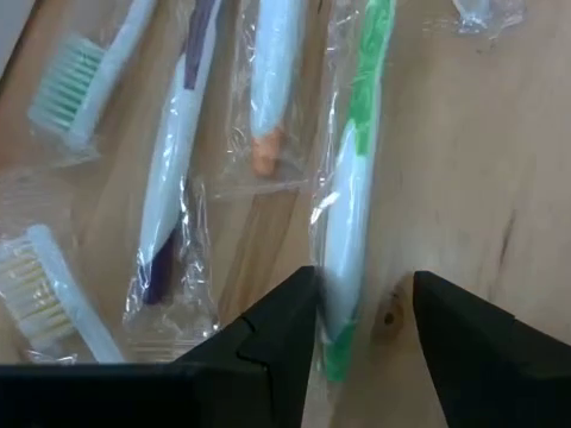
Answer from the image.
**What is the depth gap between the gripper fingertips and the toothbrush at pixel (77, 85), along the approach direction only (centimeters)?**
1.6

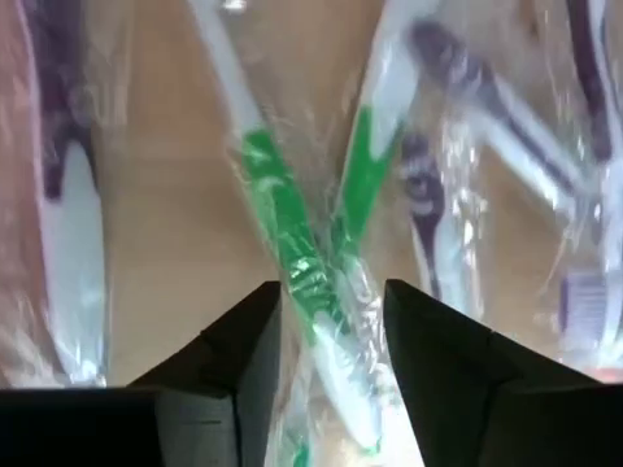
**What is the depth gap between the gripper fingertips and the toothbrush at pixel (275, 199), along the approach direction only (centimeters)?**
1.2

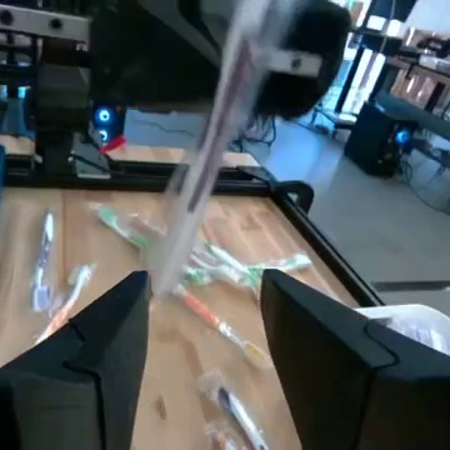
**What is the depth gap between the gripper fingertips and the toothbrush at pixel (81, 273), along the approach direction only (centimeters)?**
30.6

